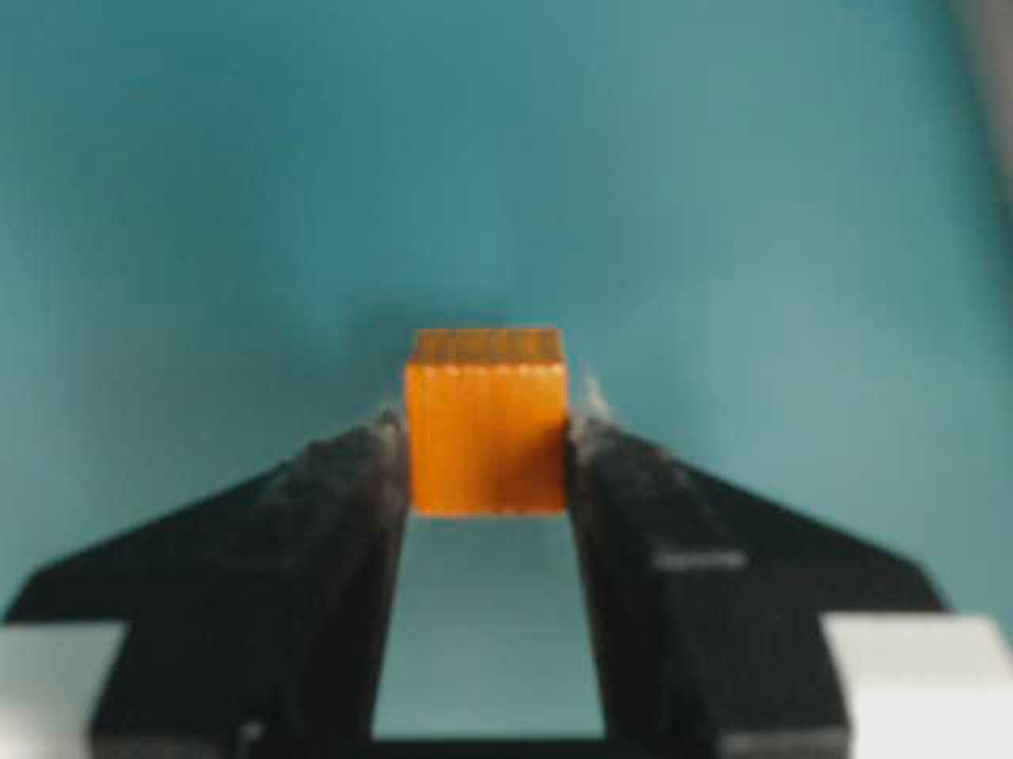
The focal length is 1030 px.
Input: I need the width of the small orange block at 486,418. Round it. Spell it out.
Output: Two centimetres.
Input: From this vantage point, how far off is the small orange block at 486,418? Round it. Spell it out.
Output: Fifteen centimetres.
